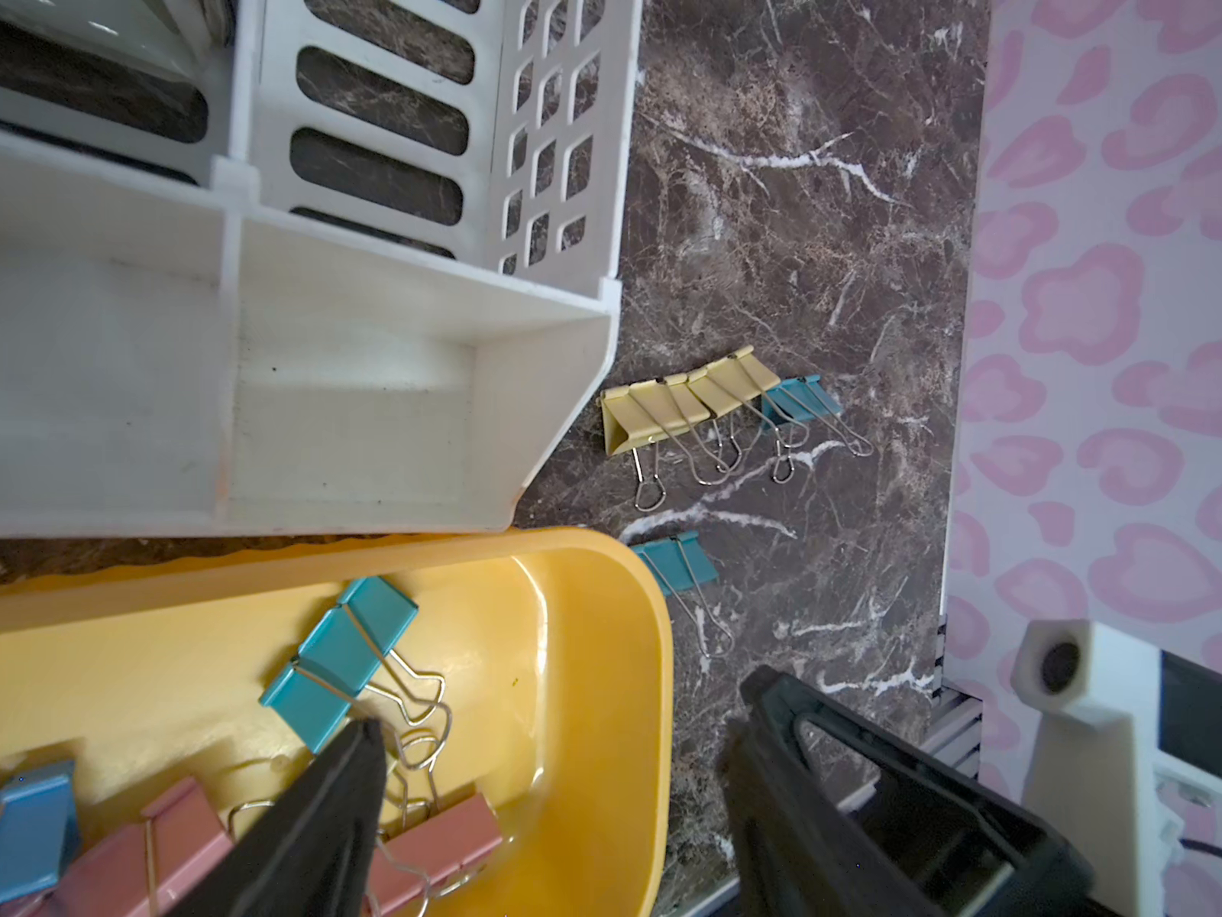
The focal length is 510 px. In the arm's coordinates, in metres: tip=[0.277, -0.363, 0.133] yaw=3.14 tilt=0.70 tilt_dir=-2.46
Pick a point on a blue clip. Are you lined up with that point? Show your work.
Blue clip: pixel (337, 657)
Where the gripper would land, going straight down: (396, 600)
Offset right in the image ~ -0.019 m
Offset up in the image ~ -0.015 m
Image right, in the arm's axes = (cos(yaw), sin(yaw)) = (cos(3.14), sin(3.14)) = (-1.000, 0.002)
Image up, in the arm's axes = (-sin(yaw), cos(yaw)) = (-0.002, -1.000)
Move = offset right * image right + offset up * image up = -0.019 * (-1.000, 0.002) + (-0.015) * (-0.002, -1.000) = (0.019, 0.015) m
Goal = tip + move = (0.277, -0.363) + (0.019, 0.015) = (0.296, -0.348) m
Distance to move = sqrt(0.019**2 + 0.015**2) = 0.024 m
Lined up (within 0.02 m)? 0.024 >= 0.02, so no
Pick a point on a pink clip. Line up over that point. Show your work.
Pink clip: pixel (450, 845)
Where the gripper would land, going straight down: (396, 600)
Offset right in the image ~ 0.020 m
Offset up in the image ~ -0.093 m
Image right, in the arm's axes = (cos(yaw), sin(yaw)) = (cos(3.14), sin(3.14)) = (-1.000, 0.002)
Image up, in the arm's axes = (-sin(yaw), cos(yaw)) = (-0.002, -1.000)
Move = offset right * image right + offset up * image up = 0.020 * (-1.000, 0.002) + (-0.093) * (-0.002, -1.000) = (-0.020, 0.093) m
Goal = tip + move = (0.277, -0.363) + (-0.020, 0.093) = (0.257, -0.270) m
Distance to move = sqrt((-0.020)**2 + 0.093**2) = 0.095 m
Lined up before the move (within 0.02 m)? 0.095 >= 0.02, so no
